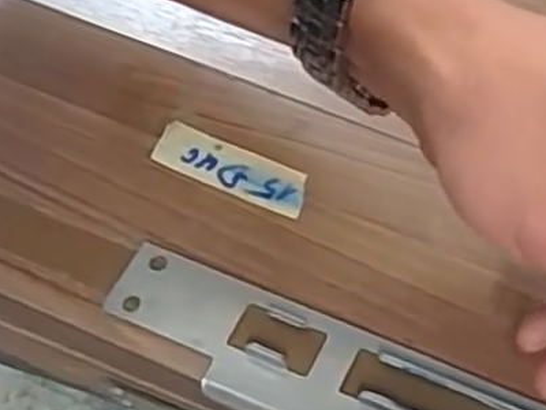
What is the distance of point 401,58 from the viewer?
236 mm

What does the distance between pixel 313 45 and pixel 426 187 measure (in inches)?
3.59

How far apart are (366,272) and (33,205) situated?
13.1 centimetres

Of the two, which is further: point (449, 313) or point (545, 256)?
point (449, 313)

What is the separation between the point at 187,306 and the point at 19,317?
7.2 cm

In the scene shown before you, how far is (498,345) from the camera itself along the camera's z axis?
294 millimetres

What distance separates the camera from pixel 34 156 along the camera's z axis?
36.6 cm

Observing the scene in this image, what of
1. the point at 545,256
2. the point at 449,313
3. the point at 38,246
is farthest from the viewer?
the point at 38,246

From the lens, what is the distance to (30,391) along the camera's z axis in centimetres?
134.9

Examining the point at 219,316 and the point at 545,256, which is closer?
the point at 545,256

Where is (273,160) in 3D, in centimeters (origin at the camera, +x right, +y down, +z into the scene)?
(0.1, -1.7, 35.0)

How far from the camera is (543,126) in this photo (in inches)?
8.38

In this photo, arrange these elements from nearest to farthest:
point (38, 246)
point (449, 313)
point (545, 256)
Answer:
point (545, 256), point (449, 313), point (38, 246)

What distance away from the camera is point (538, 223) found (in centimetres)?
21.2

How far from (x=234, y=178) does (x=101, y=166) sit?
0.05 metres

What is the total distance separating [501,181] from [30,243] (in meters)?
0.20

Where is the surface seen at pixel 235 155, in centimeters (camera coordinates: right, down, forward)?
(-1.4, -1.9, 35.3)

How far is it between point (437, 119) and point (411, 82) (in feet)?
0.04

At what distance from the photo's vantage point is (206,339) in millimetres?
312

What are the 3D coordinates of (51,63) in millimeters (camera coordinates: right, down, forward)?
(-90, -58, 389)

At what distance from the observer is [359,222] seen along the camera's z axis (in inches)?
12.99

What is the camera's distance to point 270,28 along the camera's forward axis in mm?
287
